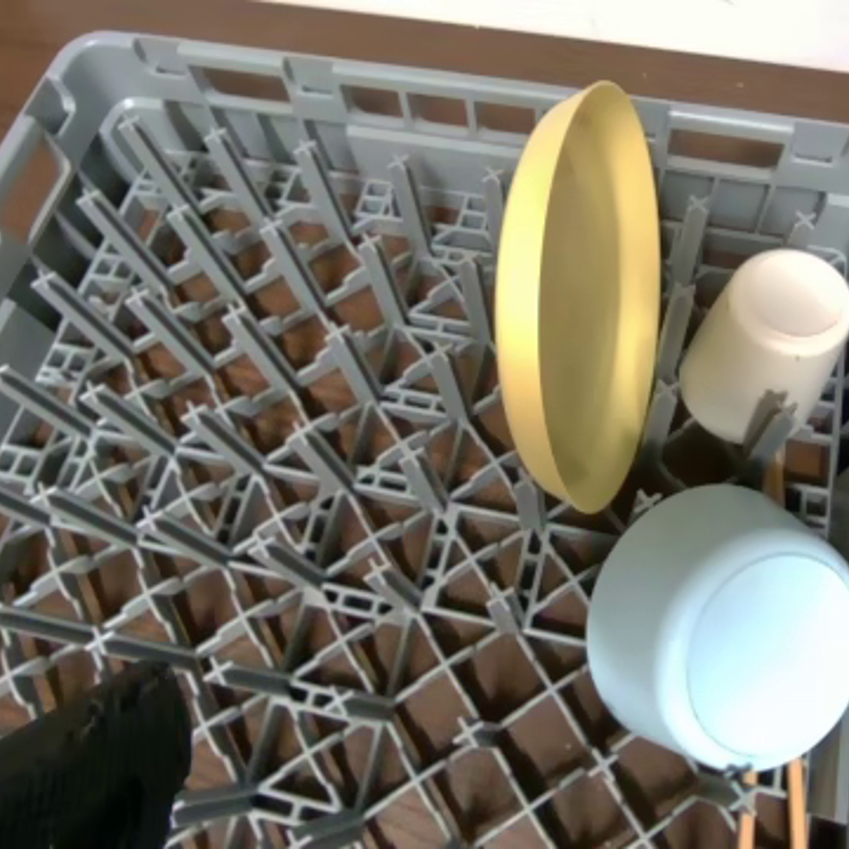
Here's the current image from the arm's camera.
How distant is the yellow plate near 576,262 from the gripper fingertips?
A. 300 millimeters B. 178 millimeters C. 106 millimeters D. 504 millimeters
A. 300 millimeters

